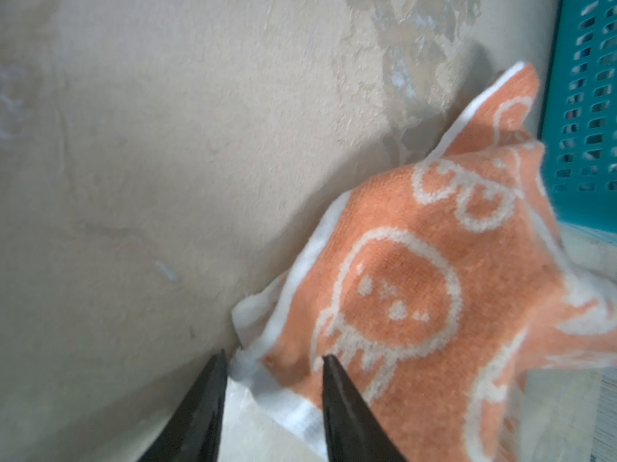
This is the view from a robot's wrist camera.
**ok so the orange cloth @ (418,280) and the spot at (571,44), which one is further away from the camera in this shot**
The spot at (571,44)

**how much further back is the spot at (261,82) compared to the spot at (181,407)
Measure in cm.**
~2.7 centimeters

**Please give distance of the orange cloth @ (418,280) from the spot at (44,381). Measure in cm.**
~13.4 centimeters

